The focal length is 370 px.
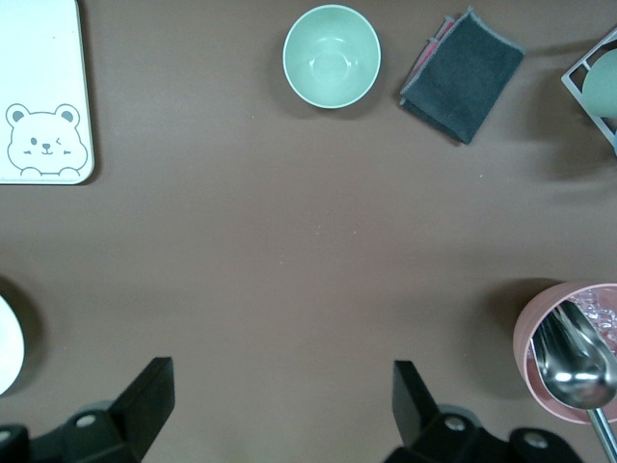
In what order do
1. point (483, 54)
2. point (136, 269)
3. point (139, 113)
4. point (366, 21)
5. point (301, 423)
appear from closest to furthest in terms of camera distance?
point (366, 21) → point (483, 54) → point (139, 113) → point (136, 269) → point (301, 423)

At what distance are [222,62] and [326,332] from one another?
1.373 feet

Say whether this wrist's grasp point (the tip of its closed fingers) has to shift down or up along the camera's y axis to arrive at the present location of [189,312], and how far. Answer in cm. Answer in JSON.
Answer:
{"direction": "down", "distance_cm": 6.2}

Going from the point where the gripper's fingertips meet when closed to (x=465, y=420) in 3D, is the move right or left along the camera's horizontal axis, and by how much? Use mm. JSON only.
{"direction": "right", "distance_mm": 54}

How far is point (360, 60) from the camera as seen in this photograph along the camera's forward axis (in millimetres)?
483

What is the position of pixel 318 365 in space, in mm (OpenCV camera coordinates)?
(12, 207, 584)

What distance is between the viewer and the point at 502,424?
0.60 metres

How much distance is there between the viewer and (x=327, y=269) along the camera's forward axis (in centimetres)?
55.7

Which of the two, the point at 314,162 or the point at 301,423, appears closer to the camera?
the point at 314,162

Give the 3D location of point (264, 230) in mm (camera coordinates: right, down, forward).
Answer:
(-68, -4, 548)

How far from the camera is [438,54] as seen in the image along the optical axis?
484mm

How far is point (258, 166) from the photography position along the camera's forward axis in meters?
0.53

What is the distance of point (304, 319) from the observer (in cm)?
57.2

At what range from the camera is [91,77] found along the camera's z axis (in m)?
0.52

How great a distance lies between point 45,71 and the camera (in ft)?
1.68

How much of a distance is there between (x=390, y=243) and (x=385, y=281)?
58mm

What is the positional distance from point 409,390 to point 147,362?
22.49 inches

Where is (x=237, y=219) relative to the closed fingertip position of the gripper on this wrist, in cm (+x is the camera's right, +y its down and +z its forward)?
(-9.6, -8.0, 38.2)

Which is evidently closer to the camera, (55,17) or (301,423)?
(55,17)

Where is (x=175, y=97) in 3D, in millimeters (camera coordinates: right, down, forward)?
(-188, -188, 518)

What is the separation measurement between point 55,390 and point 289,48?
63.8 centimetres

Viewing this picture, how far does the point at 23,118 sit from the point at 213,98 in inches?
10.72

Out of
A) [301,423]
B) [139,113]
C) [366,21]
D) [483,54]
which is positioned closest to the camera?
[366,21]

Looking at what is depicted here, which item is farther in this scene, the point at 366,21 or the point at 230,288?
the point at 230,288

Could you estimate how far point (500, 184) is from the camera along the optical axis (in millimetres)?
530

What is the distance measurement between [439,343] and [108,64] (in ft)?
2.07

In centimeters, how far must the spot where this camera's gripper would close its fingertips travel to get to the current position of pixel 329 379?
45.9
